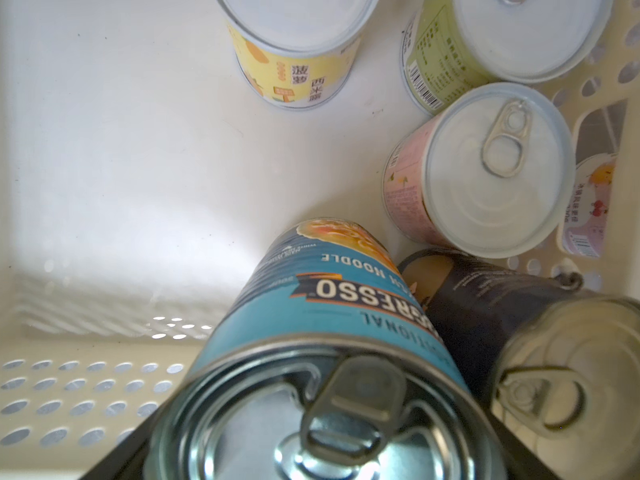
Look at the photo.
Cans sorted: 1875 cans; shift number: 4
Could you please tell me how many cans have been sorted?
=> 1875 cans
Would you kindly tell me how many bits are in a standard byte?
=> Eight bits.
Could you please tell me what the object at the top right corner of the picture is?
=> It is a can with a green label and a pale lid.
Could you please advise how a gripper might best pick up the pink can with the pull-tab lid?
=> Grip its sides gently, avoiding the tab.
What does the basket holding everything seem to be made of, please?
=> Pale, rigid plastic.
quick check: the spot at (x=117, y=178) or the Progresso soup can at (x=321, y=298) closer to cam?
=> Progresso soup can at (x=321, y=298)
